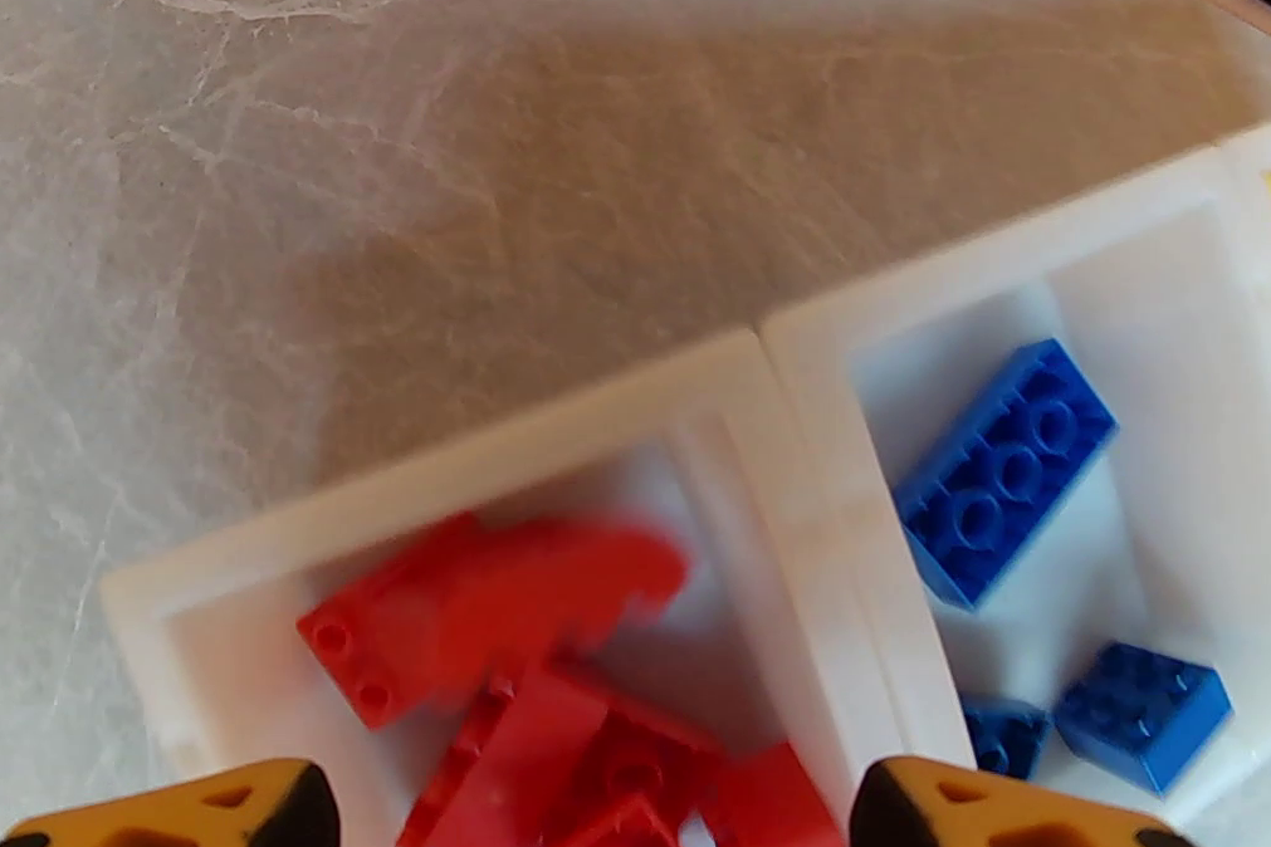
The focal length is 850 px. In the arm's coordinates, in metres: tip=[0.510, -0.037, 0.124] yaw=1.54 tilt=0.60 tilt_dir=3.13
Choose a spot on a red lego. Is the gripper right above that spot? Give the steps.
Red lego: pixel (781, 841)
Spot straight below the gripper: (533, 639)
Gap right in the image ≈ 0.049 m
Gap up in the image ≈ -0.043 m
Image right, in the arm's axes = (cos(yaw), sin(yaw)) = (cos(1.54), sin(1.54)) = (0.031, 1.000)
Image up, in the arm's axes = (-sin(yaw), cos(yaw)) = (-1.000, 0.031)
Move = gap right × image right + gap up × image up = 0.049 × (0.031, 1.000) + (-0.043) × (-1.000, 0.031) = (0.045, 0.048) m
New position = tip + move = (0.510, -0.037) + (0.045, 0.048) = (0.555, 0.011) m
Distance to move = √(0.045² + 0.048²) = 0.066 m
Lined up (within 0.02 m)? 0.066 ≥ 0.02, so no
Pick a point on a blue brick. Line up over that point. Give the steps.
Blue brick: pixel (1138, 711)
Spot straight below the gripper: (533, 639)
Gap right in the image ≈ 0.153 m
Gap up in the image ≈ -0.032 m
Image right, in the arm's axes = (cos(yaw), sin(yaw)) = (cos(1.54), sin(1.54)) = (0.031, 1.000)
Image up, in the arm's axes = (-sin(yaw), cos(yaw)) = (-1.000, 0.031)
Move = gap right × image right + gap up × image up = 0.153 × (0.031, 1.000) + (-0.032) × (-1.000, 0.031) = (0.037, 0.152) m
New position = tip + move = (0.510, -0.037) + (0.037, 0.152) = (0.547, 0.115) m
Distance to move = √(0.037² + 0.152²) = 0.156 m
Lined up before the move (within 0.02 m)? 0.156 ≥ 0.02, so no
